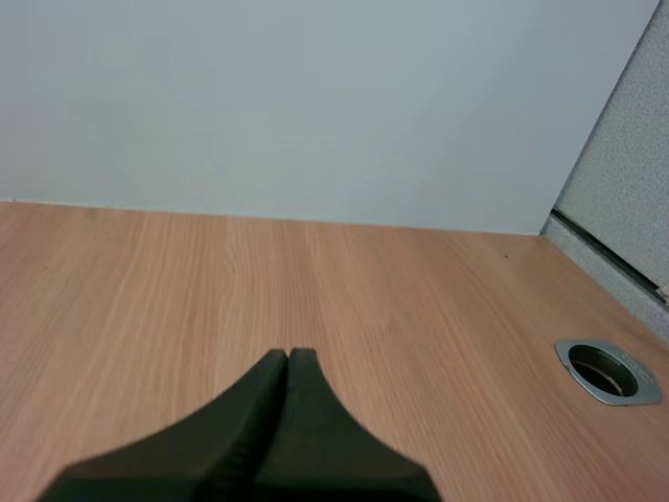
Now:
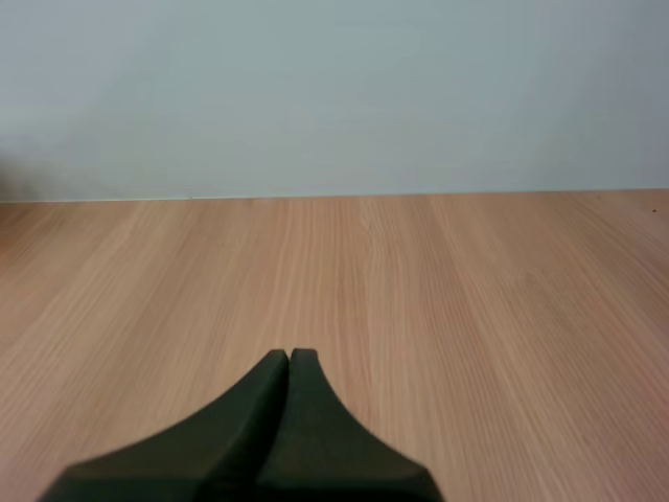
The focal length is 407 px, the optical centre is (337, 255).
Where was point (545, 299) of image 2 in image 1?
[405, 347]
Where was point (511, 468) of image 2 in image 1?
out of view
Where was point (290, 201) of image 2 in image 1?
[145, 215]
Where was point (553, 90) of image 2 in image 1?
[428, 133]
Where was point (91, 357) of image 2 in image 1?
out of view
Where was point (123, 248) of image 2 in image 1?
out of view
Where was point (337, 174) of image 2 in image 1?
[203, 190]
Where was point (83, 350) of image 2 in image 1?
out of view
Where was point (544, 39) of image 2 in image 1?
[423, 83]
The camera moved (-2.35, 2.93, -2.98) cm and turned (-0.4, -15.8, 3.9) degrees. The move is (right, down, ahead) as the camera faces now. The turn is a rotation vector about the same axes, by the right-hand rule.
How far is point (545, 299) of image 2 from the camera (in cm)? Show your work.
Same point in image 1: (405, 347)
Lens distortion: small
With the camera's turn undone = (405, 347) rotated by (0.4, 15.8, -3.9) degrees = (536, 343)
Disparity in y = 343 - 299 = 44 px
Pixels from centre = 343 - 255 = 88 px
Depth = (focal length * move down - pixels from centre * move ahead) / disparity = (407 * 2.93 - 88 * (-2.98)) / 44 = (1192.51 - (-262.24)) / 44 = 1454.75 / 44 = 33.1 cm
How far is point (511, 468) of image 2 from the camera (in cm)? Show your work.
Same point in image 1: out of view, so can't triangulate
Estimated depth: about 21.8 cm
